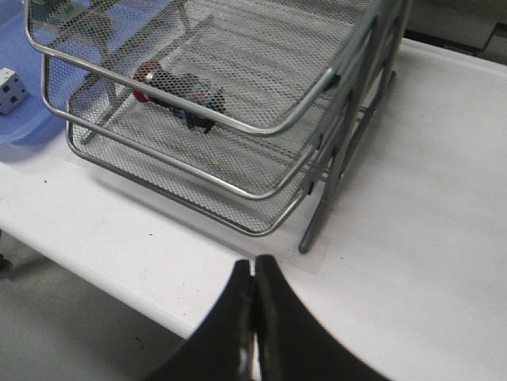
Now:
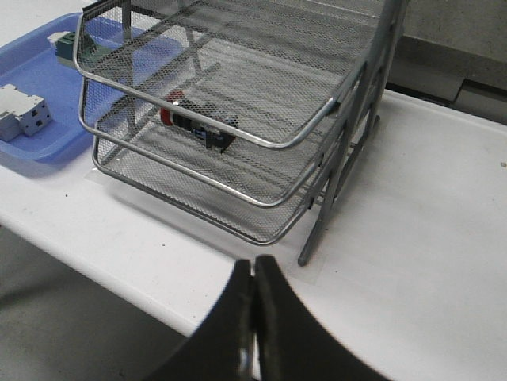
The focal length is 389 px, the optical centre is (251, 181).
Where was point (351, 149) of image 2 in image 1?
[361, 114]
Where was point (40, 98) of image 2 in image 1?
[12, 72]
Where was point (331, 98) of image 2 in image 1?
[329, 69]
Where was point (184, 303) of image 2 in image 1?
[174, 301]
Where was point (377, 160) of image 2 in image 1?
[391, 125]
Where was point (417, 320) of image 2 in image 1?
[433, 313]
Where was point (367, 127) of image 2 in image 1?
[381, 87]
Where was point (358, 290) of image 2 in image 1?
[367, 280]
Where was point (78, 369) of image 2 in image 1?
[96, 333]
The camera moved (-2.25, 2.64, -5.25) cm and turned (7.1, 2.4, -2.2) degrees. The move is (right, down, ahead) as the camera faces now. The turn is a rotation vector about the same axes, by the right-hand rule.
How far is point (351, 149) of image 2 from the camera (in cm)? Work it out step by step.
In image 1: (361, 114)
Lens distortion: small
Without the rotation = (361, 114) rotated by (-7.1, -2.4, 2.2) degrees = (344, 167)
Parallax in y = 167 - 149 = 18 px
Pixels from centre = 167 - 181 = -14 px
Depth = (focal length × move down - pixels from centre × move ahead) / parallax = (389 × 2.64 - (-14) × (-5.25)) / 18 = (1026.96 - 73.5) / 18 = 953.46 / 18 = 53.0 cm
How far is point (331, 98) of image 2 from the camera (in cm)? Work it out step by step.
In image 1: (329, 69)
Lens distortion: small
Without the rotation = (329, 69) rotated by (-7.1, -2.4, 2.2) degrees = (314, 123)
Parallax in y = 123 - 98 = 25 px
Pixels from centre = 123 - 181 = -58 px
Depth = (focal length × move down - pixels from centre × move ahead) / parallax = (389 × 2.64 - (-58) × (-5.25)) / 25 = (1026.96 - 304.5) / 25 = 722.46 / 25 = 28.9 cm
